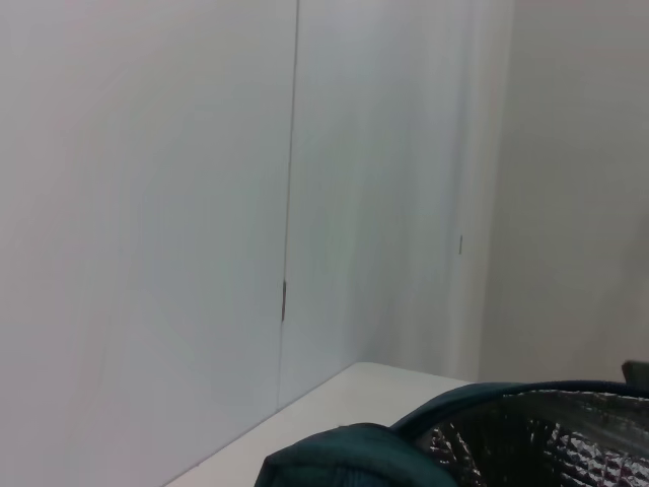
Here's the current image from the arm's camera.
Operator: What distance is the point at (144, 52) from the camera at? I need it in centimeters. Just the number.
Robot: 42.1
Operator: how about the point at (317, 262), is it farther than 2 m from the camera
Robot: No
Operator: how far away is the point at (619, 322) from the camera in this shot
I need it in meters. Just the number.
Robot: 1.515
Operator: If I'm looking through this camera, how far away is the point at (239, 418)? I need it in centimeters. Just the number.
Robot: 57.8
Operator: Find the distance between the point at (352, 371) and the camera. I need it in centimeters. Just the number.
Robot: 82.6
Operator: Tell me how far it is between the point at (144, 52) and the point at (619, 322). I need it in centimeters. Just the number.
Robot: 141.9
